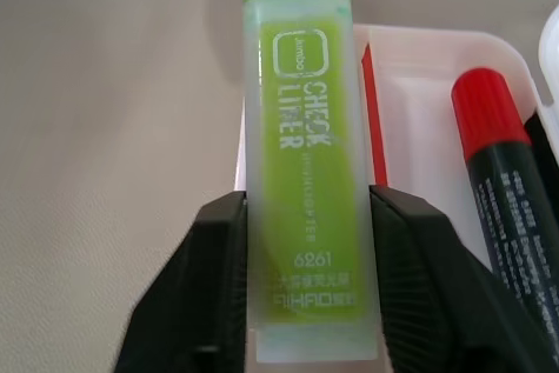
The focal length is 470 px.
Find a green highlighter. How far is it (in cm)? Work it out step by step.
Position in the image: (305, 113)
Edges: (249, 126), (361, 123)
Span in the image = √((361 − 249)² + (126 − 123)²) = 112 px
True span ≈ 2.4 cm
Depth = focal length × true span ÷ span in the image = 470 × 2.4 ÷ 112 = 10.1 cm
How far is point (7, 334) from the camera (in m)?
0.12
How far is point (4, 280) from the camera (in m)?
0.12
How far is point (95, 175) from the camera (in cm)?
14.2
